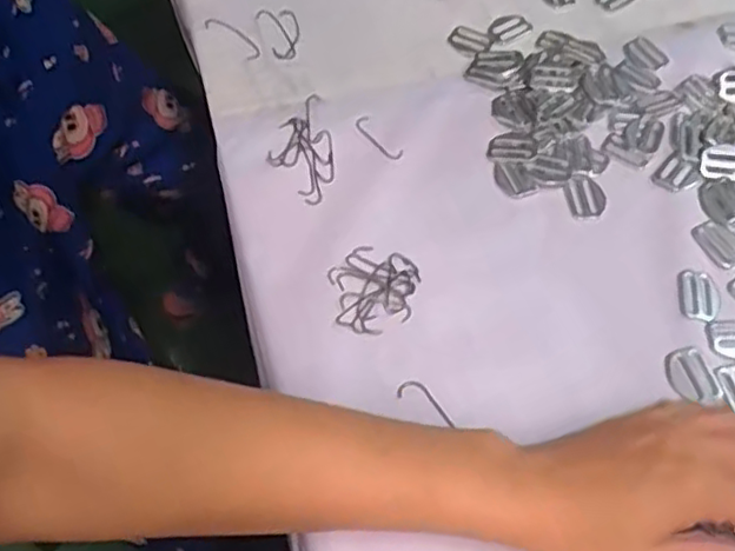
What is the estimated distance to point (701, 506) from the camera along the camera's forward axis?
30.2 centimetres

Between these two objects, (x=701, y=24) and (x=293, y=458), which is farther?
(x=701, y=24)

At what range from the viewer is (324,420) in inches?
12.26

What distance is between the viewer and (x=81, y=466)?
0.904ft

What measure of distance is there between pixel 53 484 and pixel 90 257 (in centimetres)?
45.9

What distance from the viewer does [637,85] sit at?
513mm

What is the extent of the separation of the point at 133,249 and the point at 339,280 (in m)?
0.695

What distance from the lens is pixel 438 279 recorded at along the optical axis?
439mm

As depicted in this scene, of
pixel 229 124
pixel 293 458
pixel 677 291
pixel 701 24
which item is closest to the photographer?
pixel 293 458

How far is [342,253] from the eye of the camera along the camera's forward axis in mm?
442

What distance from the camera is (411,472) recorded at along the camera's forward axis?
30.6 cm

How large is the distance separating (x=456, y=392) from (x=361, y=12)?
0.317m

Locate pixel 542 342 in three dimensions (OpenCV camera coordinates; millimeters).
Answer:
(99, 38, 415)

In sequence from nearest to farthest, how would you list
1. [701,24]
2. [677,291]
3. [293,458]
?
[293,458]
[677,291]
[701,24]

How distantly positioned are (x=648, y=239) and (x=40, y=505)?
0.361 metres

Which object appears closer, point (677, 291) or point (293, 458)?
point (293, 458)

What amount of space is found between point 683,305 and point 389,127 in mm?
218

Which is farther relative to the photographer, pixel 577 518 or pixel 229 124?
pixel 229 124

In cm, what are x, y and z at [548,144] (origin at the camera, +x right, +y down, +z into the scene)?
(12.0, -8.7, 48.6)

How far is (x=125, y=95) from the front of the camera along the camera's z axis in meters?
0.727

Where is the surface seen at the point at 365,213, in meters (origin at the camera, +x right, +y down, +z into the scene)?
(-0.001, -0.039, 0.460)

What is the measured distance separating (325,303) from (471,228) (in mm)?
105

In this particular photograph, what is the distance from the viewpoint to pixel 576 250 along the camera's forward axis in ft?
1.471
